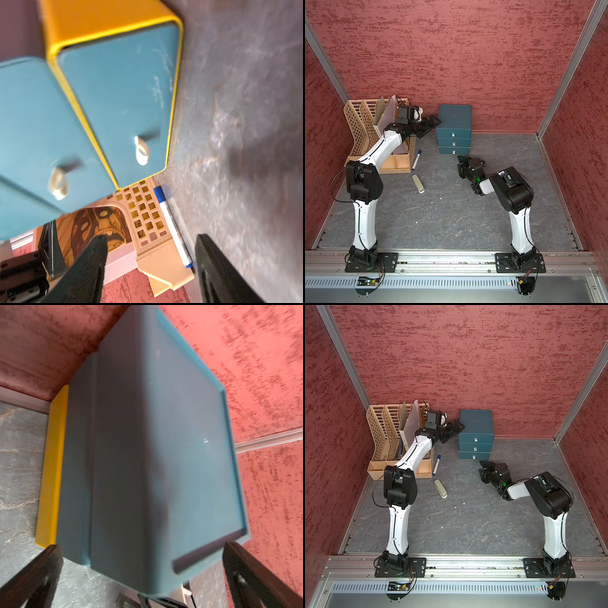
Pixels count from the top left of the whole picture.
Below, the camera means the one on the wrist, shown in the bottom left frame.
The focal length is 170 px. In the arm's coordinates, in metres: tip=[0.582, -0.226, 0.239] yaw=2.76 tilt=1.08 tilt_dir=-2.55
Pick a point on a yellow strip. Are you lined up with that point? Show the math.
Yellow strip: at (52, 467)
Going straight down, the gripper lands at: (132, 550)
Offset right in the picture ~ -0.004 m
Offset up in the picture ~ 0.079 m
Picture right, in the arm's axes = (cos(yaw), sin(yaw)) = (cos(2.76), sin(2.76)) = (-0.928, 0.372)
Picture up, in the arm's axes = (-sin(yaw), cos(yaw)) = (-0.372, -0.928)
Move = offset right * picture right + offset up * picture up = -0.004 * (-0.928, 0.372) + 0.079 * (-0.372, -0.928) = (-0.026, -0.075) m
Target = tip + move = (0.582, -0.226) + (-0.026, -0.075) = (0.556, -0.301) m
Length of the move = sqrt((-0.026)**2 + (-0.075)**2) = 0.079 m
Lined up (within 0.02 m)? 0.079 >= 0.02, so no
